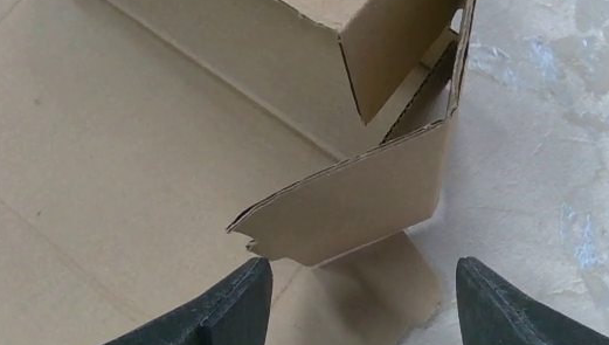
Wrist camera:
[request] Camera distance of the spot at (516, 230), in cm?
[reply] About 17.5 centimetres.
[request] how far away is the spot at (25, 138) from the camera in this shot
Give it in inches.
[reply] About 8.7 inches.
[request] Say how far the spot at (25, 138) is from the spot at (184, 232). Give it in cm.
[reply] About 8.0 centimetres.
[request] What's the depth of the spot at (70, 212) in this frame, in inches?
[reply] About 8.2 inches.
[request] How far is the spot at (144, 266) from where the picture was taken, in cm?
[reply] About 19.7 centimetres.
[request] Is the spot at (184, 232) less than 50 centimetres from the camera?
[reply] Yes.
